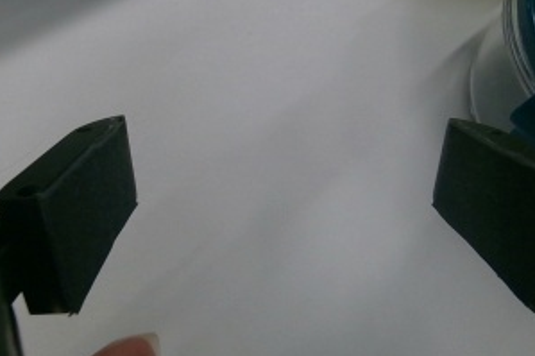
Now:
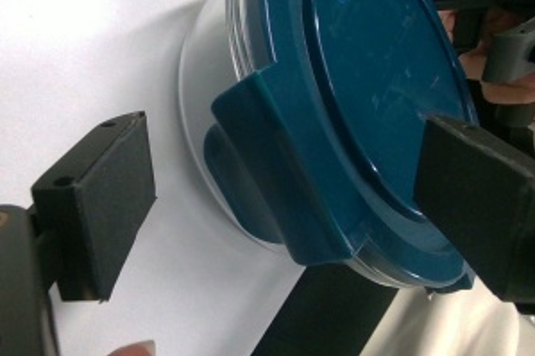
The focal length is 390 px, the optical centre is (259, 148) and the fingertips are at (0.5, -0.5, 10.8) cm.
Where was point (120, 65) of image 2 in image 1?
[424, 102]
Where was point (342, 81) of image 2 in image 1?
out of view
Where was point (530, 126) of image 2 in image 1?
out of view
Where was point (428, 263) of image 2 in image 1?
out of view
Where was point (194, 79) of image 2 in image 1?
[484, 98]
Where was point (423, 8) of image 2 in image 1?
out of view
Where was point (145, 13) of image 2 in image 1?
[435, 60]
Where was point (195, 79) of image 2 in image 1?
[486, 98]
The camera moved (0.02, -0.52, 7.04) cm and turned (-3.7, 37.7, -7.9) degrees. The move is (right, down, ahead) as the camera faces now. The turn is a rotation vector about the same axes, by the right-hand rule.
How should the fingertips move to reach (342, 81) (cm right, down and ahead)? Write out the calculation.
In image 1: out of view, so can't triangulate
Depth ≈ 11.5 cm
Right of the camera = (x − centre x) × depth / focal length = (342 − 259) × 11.5 / 390 = 2.4 cm
Down from the camera = (y − centre y) × depth / focal length = (81 − 148) × 11.5 / 390 = -2.0 cm
Offset = (right, down, depth) − fingertips = (2.4, -2.0, 11.5) − (0.5, -0.5, 10.8) = (1.9, -1.5, 0.7) cm
Between the fingers? maybe
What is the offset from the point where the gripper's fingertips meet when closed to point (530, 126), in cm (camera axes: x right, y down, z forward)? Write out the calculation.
In image 1: out of view, so can't triangulate
Depth ≈ 28.8 cm
Right of the camera ≈ 20.2 cm
Down from the camera ≈ -1.7 cm
Offset = (right, down, depth) − fingertips = (20.2, -1.7, 28.8) − (0.5, -0.5, 10.8) = (19.7, -1.2, 18.0) cm
Between the fingers? no
